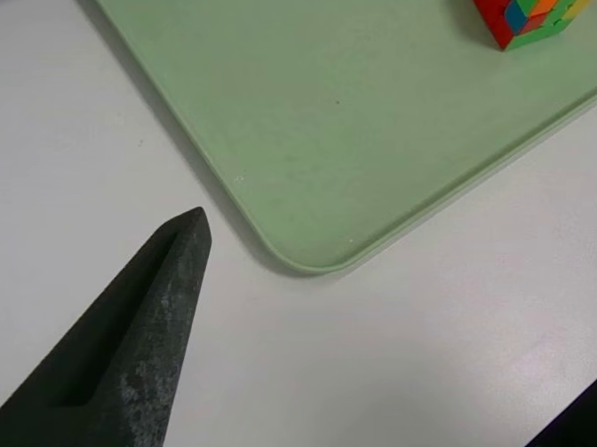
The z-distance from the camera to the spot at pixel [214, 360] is 298 millimeters.
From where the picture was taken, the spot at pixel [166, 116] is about 334 millimeters away.
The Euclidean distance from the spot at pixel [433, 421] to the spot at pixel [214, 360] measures 121 millimeters.
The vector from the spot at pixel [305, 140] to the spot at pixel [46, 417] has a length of 277 millimeters.
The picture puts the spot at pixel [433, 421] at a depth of 301 millimeters.
